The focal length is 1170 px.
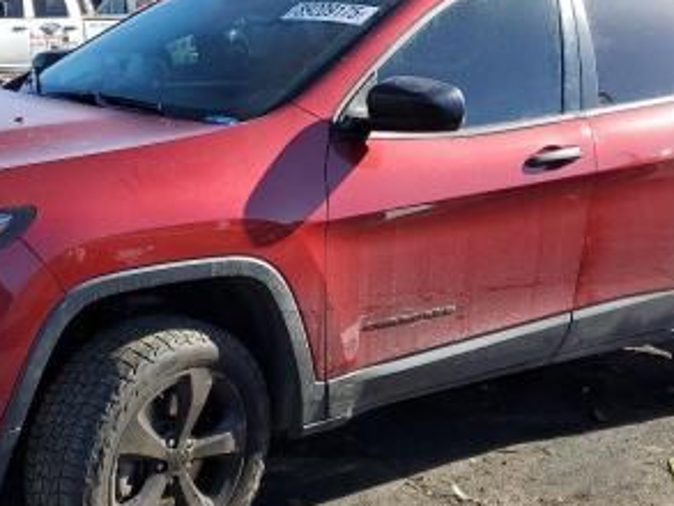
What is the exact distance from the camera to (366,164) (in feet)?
11.6

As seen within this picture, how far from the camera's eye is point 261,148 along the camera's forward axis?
11.0 feet

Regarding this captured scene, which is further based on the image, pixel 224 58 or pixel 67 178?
pixel 224 58

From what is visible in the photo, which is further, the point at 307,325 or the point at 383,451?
the point at 383,451

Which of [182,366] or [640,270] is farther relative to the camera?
[640,270]

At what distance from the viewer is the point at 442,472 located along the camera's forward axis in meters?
4.34

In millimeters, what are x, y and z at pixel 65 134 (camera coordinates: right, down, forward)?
(-787, -344, 3354)

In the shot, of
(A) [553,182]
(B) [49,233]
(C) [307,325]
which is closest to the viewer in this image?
(B) [49,233]

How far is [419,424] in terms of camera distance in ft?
15.8

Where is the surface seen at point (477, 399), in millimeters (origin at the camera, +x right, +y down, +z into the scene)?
(610, 640, 5130)

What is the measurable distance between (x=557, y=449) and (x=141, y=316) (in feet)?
6.76

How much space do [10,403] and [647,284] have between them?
102 inches

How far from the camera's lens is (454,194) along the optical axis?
375 centimetres

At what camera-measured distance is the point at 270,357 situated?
138 inches

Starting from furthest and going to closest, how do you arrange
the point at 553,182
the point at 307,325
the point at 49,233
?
1. the point at 553,182
2. the point at 307,325
3. the point at 49,233

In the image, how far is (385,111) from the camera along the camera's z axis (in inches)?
136

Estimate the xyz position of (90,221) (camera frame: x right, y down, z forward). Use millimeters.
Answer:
(-637, -81, 2987)

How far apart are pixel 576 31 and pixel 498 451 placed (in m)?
1.60

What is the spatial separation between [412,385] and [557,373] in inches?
75.1

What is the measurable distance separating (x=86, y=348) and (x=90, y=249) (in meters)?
0.30

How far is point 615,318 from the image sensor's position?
4452 mm

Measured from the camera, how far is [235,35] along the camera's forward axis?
405cm

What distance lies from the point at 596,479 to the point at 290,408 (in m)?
1.42
